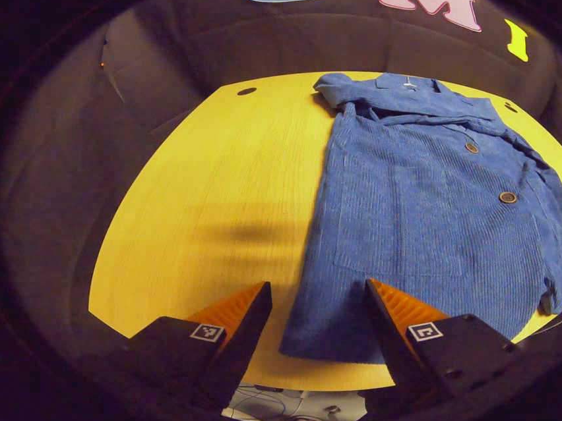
Query: Estimate depth: pixel (x=246, y=84). [millimeters] Digits only.
Result: 548
Query: How much distance separates the camera from pixel (x=394, y=137) in millimeters? Digits only.
Result: 239
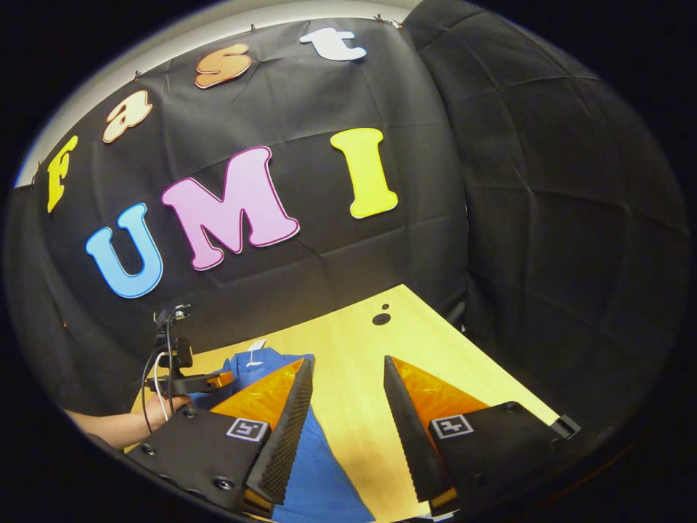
Query: Estimate depth: pixel (x=446, y=290). [millimeters] Digits only.
Result: 903
Query: How much distance separates the camera from pixel (x=473, y=222) in millimeters? Digits only.
Result: 790
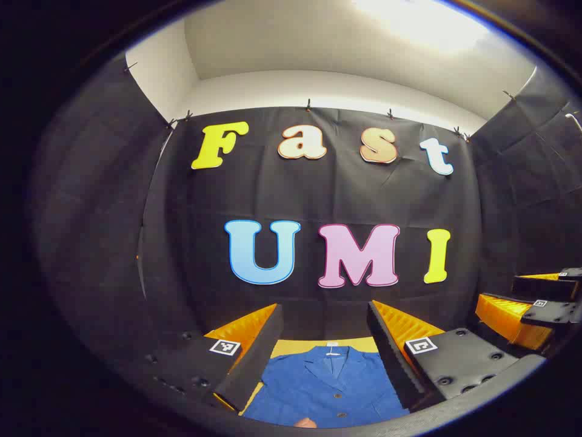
Query: Estimate depth: pixel (x=234, y=167). [millimeters] Digits only.
Result: 914
Query: How much distance separates the camera from pixel (x=331, y=199) in millimeters? Digits only.
Result: 836
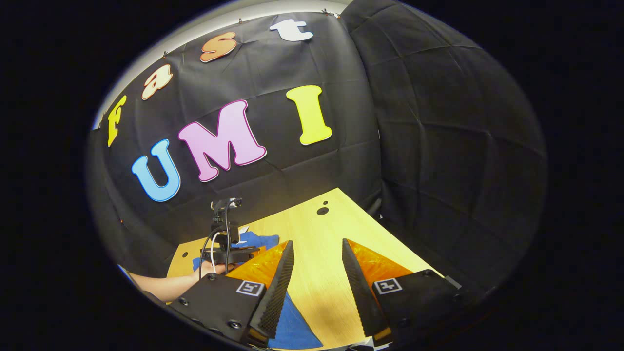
Query: Estimate depth: pixel (x=407, y=252). [millimeters] Digits only.
Result: 328
Query: How much distance separates the camera from pixel (x=364, y=251) in millimeters? Digits only.
Result: 115
